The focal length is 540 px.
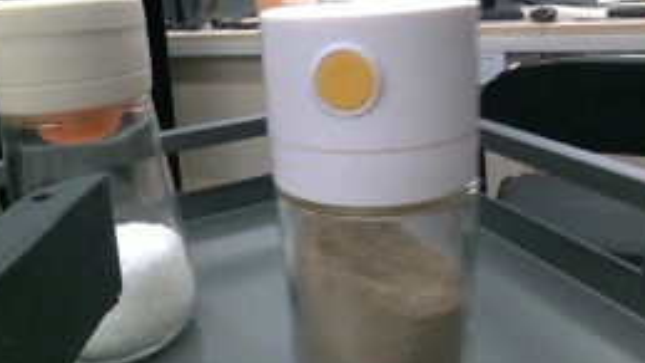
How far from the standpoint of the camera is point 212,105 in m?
1.836

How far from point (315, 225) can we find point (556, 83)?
2.625 feet

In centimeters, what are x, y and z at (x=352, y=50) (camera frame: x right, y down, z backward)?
(0.8, -3.6, -14.7)

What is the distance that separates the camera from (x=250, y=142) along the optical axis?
1835 millimetres

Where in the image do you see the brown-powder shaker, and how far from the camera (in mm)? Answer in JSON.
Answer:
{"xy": [372, 220], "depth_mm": 164}

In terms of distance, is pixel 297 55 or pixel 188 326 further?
pixel 188 326

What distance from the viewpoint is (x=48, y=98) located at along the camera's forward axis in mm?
198

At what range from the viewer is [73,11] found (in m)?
0.192

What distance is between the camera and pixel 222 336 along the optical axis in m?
0.268

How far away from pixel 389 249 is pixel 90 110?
125 mm

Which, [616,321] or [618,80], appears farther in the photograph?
[618,80]

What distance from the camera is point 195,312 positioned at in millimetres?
290

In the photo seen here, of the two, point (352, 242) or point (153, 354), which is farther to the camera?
point (153, 354)

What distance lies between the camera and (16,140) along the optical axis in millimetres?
207

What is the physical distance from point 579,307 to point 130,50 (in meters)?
0.241

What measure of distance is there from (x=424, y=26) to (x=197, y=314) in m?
0.203

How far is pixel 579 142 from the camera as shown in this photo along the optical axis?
2.876 feet

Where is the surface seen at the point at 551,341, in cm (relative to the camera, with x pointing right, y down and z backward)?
(10.4, 7.3, -24.8)
